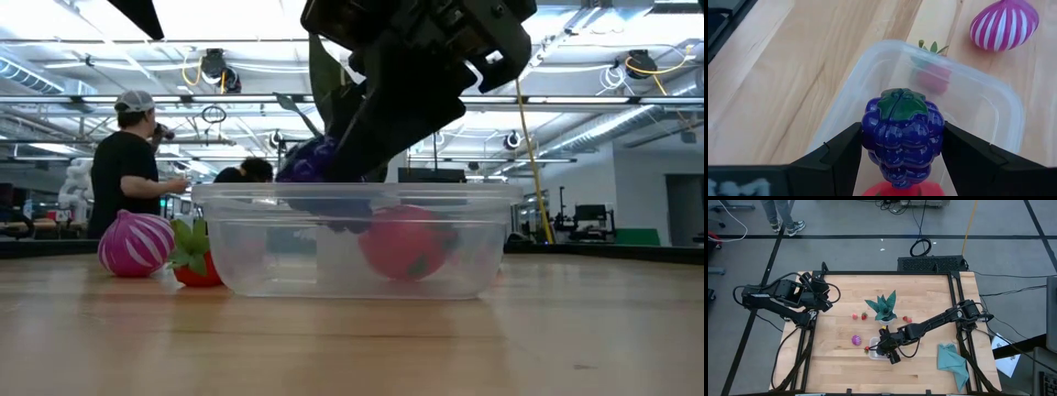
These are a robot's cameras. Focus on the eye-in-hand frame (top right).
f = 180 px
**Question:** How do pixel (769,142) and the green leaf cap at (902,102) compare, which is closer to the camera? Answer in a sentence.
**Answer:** Of pixel (769,142) and the green leaf cap at (902,102), the camera is closer to the green leaf cap at (902,102).

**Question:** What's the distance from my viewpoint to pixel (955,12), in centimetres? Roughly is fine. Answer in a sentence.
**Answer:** The depth of pixel (955,12) is 22cm.

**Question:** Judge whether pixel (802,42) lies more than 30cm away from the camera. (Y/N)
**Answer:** N.

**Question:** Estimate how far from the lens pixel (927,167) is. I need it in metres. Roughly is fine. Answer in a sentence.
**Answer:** The z-distance from the camera to pixel (927,167) is 0.09m.

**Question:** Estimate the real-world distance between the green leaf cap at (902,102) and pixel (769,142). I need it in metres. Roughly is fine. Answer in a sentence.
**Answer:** The vector from the green leaf cap at (902,102) to pixel (769,142) has a length of 0.14m.

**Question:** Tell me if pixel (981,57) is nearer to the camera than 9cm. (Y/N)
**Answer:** N.

